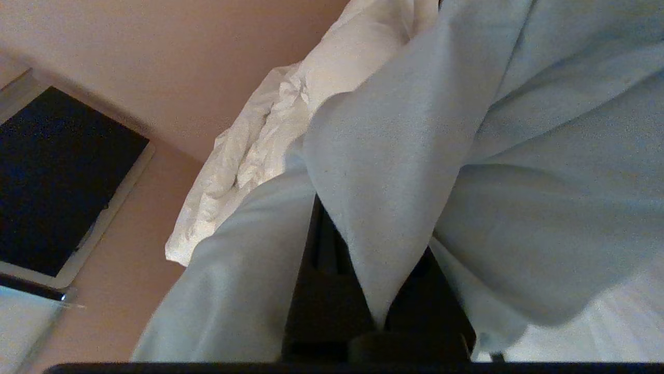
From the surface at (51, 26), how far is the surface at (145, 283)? 161 cm.
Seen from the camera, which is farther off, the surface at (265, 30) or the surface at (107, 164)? The surface at (107, 164).
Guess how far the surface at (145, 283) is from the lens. 212 cm.
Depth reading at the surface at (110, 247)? 207 cm.
